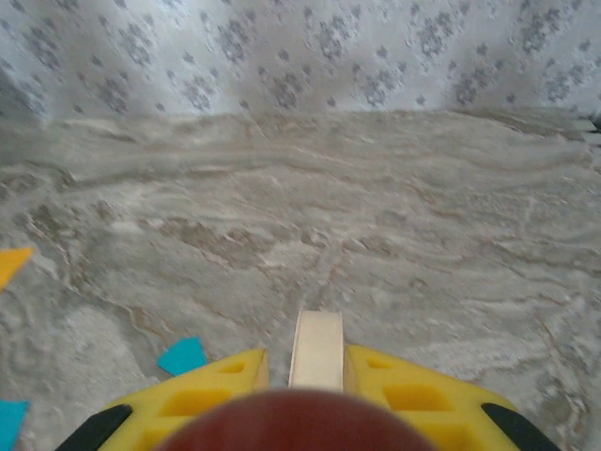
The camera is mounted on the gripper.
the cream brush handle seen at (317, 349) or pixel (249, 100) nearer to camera the cream brush handle seen at (317, 349)
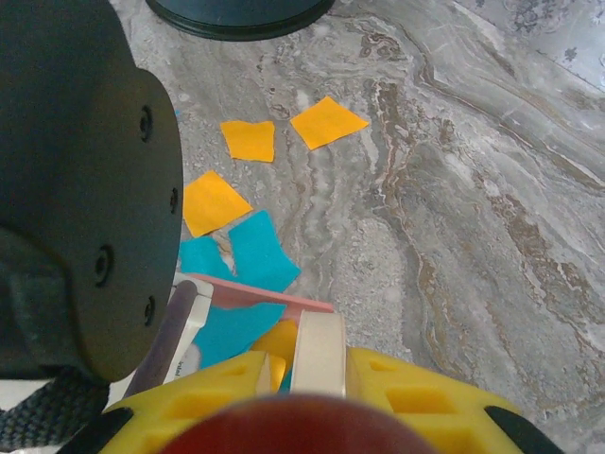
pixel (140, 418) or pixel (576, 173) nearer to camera pixel (140, 418)
